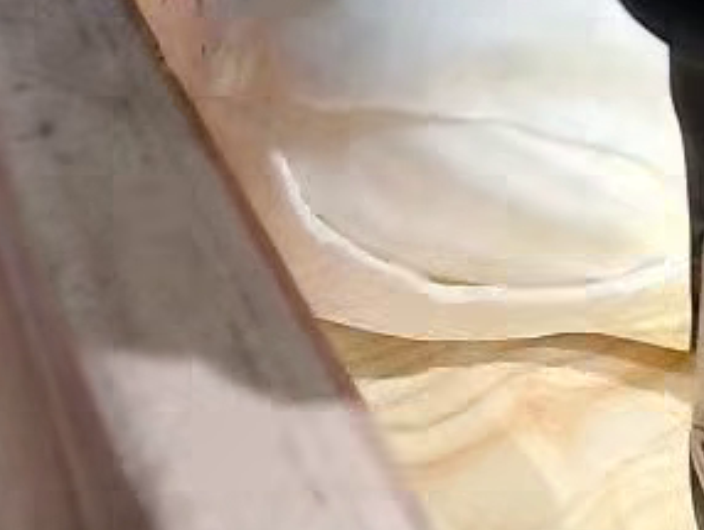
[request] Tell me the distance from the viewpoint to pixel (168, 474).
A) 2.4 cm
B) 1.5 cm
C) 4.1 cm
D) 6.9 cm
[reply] D
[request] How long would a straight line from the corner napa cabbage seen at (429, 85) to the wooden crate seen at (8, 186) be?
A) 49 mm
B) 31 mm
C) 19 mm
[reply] A
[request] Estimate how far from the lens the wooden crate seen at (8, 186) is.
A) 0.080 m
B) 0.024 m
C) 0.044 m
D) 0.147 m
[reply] A
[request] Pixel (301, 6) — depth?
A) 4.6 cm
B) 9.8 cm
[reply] B
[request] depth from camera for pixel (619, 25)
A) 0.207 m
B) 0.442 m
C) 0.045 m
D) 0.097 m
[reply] D
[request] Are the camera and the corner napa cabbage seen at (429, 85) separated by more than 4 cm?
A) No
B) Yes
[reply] B
